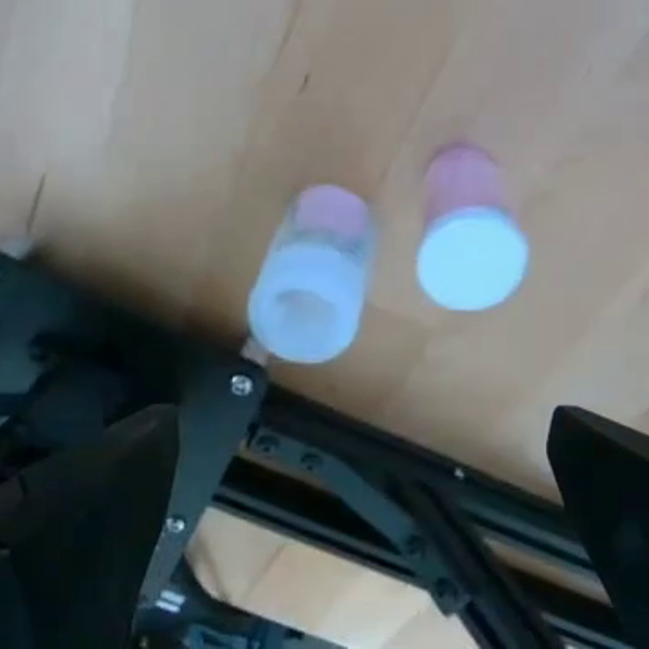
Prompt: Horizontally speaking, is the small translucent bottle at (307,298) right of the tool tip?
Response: No

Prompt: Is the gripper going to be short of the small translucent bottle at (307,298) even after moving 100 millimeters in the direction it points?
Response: No

